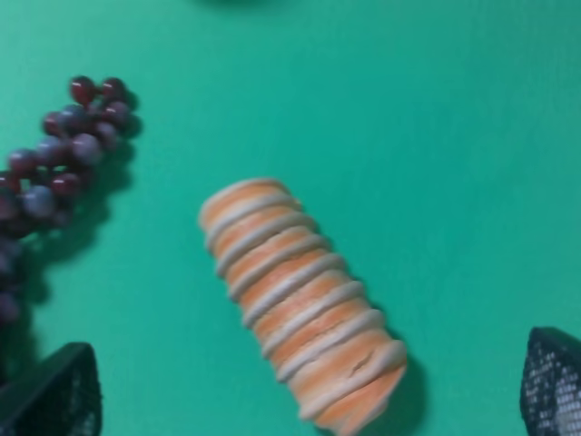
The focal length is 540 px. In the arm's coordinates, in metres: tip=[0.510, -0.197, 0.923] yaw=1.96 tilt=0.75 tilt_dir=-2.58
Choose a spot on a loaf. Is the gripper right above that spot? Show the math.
Loaf: at (300, 301)
Where the gripper would land: (348, 394)
Gap right in the image ≈ -0.023 m
Gap up in the image ≈ 0.045 m
Image right, in the arm's axes = (cos(yaw), sin(yaw)) = (cos(1.96), sin(1.96)) = (-0.379, 0.925)
Image up, in the arm's axes = (-sin(yaw), cos(yaw)) = (-0.925, -0.379)
Move = gap right × image right + gap up × image up = -0.023 × (-0.379, 0.925) + 0.045 × (-0.925, -0.379) = (-0.033, -0.038) m
New position = tip + move = (0.510, -0.197) + (-0.033, -0.038) = (0.477, -0.235) m
Length of the move = √((-0.033)² + (-0.038)²) = 0.050 m
Lined up (within 0.02 m)? 0.050 ≥ 0.02, so no
